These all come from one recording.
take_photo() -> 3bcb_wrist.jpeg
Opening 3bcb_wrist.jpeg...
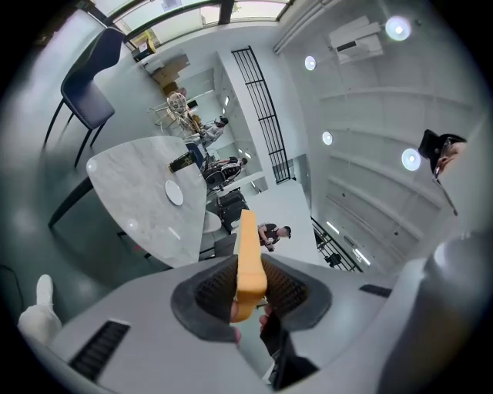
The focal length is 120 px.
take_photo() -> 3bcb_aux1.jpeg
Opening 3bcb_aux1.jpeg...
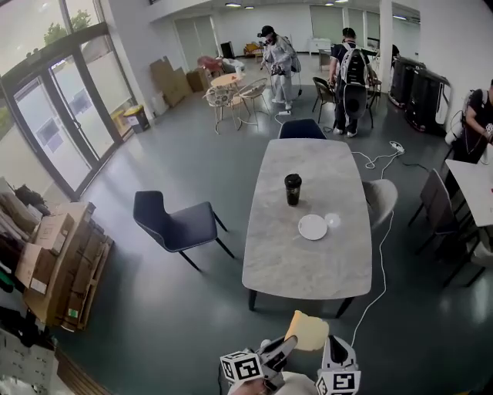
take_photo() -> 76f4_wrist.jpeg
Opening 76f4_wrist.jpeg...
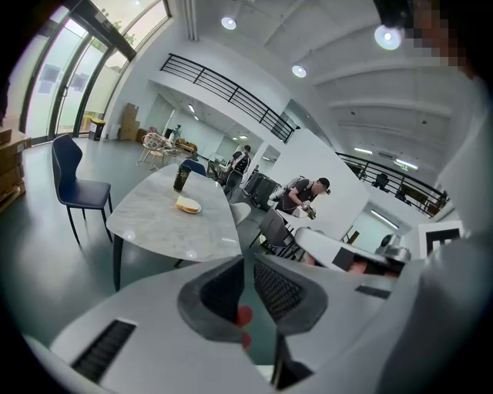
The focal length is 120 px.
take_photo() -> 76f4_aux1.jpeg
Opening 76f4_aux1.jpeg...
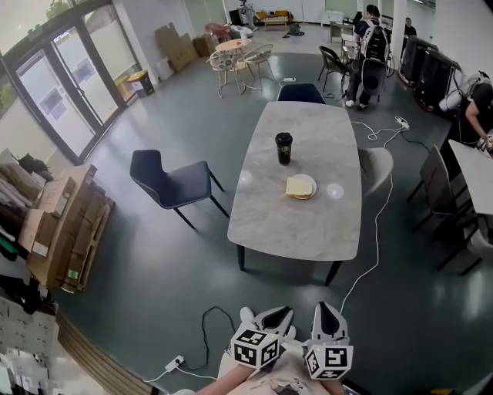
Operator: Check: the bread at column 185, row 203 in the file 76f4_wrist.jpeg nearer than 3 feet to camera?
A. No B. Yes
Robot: B
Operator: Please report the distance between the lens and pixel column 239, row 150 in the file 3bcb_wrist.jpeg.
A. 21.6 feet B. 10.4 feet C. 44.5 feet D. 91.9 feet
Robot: A
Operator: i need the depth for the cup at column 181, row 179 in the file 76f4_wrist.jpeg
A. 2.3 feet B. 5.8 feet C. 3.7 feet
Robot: A
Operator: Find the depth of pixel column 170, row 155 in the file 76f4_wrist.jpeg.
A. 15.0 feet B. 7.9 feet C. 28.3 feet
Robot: B
